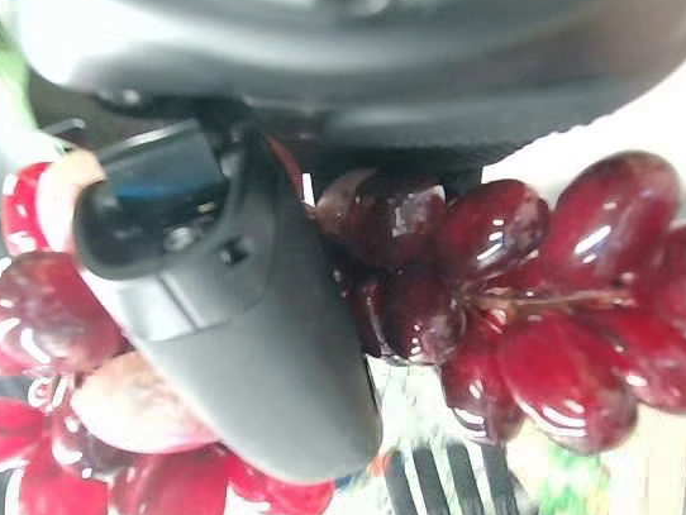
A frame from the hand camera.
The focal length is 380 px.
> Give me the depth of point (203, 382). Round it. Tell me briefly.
0.06 m or so.
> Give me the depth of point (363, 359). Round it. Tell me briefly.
0.09 m or so.
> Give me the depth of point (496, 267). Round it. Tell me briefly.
0.09 m or so.
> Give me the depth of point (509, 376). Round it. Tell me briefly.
0.09 m or so.
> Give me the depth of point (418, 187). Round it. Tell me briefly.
0.09 m or so.
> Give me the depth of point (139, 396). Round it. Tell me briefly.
0.08 m or so.
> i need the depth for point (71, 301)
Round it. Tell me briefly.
0.08 m from the camera.
